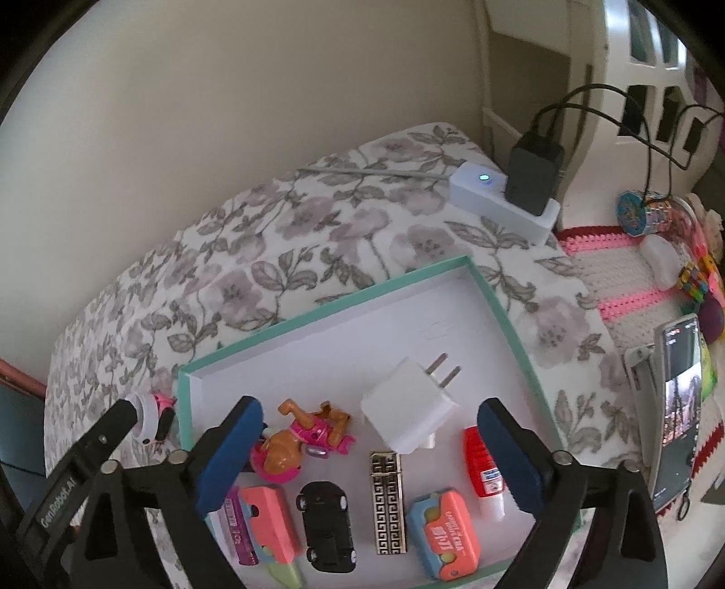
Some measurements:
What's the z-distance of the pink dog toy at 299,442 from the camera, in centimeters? The camera is 17.8 centimeters from the pink dog toy at 299,442.
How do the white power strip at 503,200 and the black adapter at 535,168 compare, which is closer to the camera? It looks like the black adapter is nearer.
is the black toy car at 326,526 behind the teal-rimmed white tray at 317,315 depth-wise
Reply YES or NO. NO
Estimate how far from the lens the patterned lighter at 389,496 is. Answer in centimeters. It's about 16.0 centimeters away.
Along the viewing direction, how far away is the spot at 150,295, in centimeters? Roughly 34.3 centimeters.
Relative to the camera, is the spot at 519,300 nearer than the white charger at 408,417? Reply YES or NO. NO
